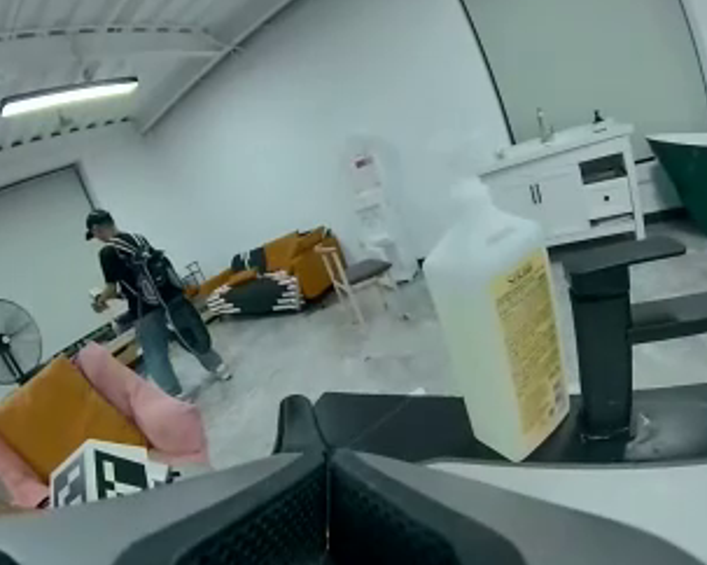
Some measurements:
The straight-line distance between the pale soap bottle seen at 500,328 and the black faucet seen at 610,328 is 0.08 m.
As the crow flies, the point at 292,45 to the point at 290,278 is 1.94 m.
Seen from the camera, the pale soap bottle seen at 500,328 lies at a depth of 0.22 m.
For the point at 292,45 versus the black faucet seen at 610,328, the deeper object is the point at 292,45.
Of the point at 563,110 and the point at 22,187, the shallower in depth is the point at 563,110.
When the point at 262,381 and the point at 3,269 are compared by camera distance, the farther is the point at 3,269.
